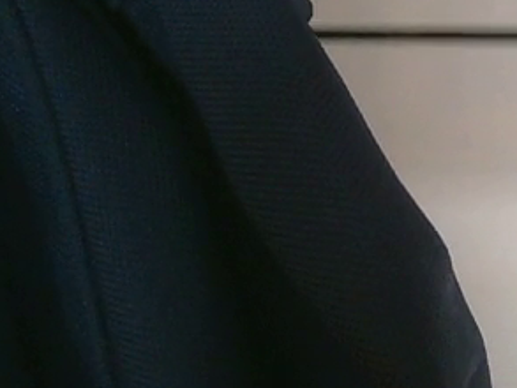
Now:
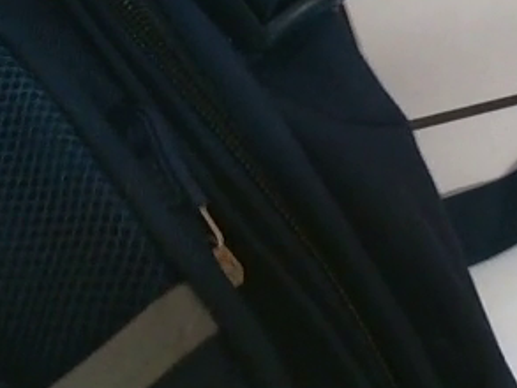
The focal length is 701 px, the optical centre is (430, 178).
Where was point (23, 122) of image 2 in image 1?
out of view
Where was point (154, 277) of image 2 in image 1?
out of view
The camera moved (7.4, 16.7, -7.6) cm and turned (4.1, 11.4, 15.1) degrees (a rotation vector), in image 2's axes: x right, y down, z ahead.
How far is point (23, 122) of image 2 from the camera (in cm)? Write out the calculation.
Same point in image 1: out of view, so can't triangulate
Depth by eye: about 11.5 cm
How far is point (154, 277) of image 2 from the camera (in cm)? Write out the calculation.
Same point in image 1: out of view, so can't triangulate
Depth by eye: about 10.7 cm
